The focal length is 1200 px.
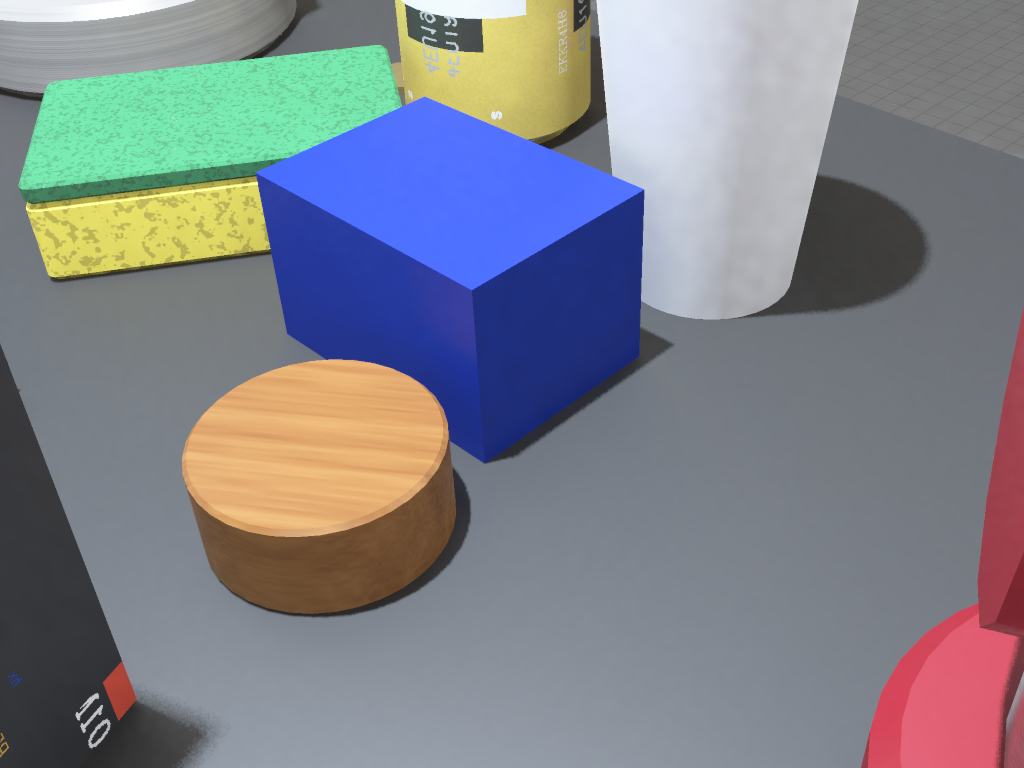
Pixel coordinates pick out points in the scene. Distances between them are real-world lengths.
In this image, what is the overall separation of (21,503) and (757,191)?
0.183m

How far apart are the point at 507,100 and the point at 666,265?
0.328 ft

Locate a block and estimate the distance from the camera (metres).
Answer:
(459, 265), 0.254 metres

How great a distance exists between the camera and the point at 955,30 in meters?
2.100

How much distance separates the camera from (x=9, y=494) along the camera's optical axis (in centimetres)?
18.4

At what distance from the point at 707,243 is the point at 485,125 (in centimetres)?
6.4

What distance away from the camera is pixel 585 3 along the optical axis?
1.246 ft

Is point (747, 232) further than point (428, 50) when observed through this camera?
No

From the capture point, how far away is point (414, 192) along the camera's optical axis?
0.279 meters

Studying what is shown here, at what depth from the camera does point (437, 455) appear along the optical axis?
243mm

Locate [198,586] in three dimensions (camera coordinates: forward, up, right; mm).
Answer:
(250, -42, -66)

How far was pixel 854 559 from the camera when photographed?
9.79 inches

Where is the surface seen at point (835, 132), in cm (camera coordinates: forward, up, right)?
(39.7, 8.3, 10.7)

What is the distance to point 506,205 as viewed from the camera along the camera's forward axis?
0.273 metres

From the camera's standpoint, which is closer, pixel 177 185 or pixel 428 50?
pixel 177 185

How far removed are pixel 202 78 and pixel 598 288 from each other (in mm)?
168

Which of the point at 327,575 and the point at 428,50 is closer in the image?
the point at 327,575

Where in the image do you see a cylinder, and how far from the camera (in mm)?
[322,485], 238 mm

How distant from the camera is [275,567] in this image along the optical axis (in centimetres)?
23.4
